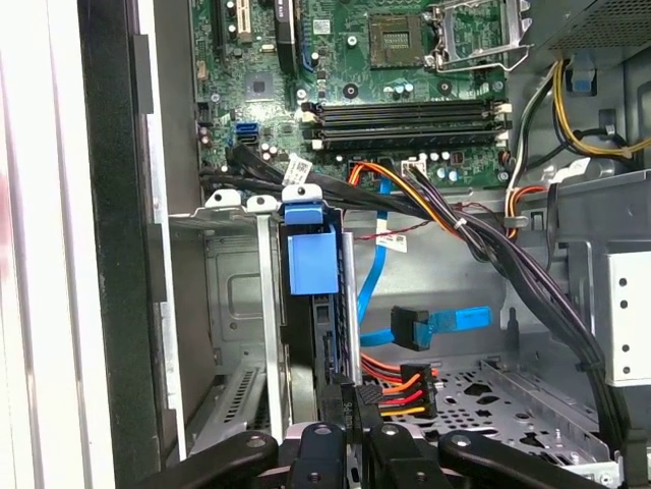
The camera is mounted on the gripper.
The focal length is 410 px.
| closer one (the spot at pixel column 439, row 92, the spot at pixel column 187, row 169) | The spot at pixel column 187, row 169 |
| lens-to-spot at pixel column 601, row 24 distance | 10.3 inches |
| direct distance the spot at pixel column 439, row 92–the spot at pixel column 150, row 113 | 9.3 inches |
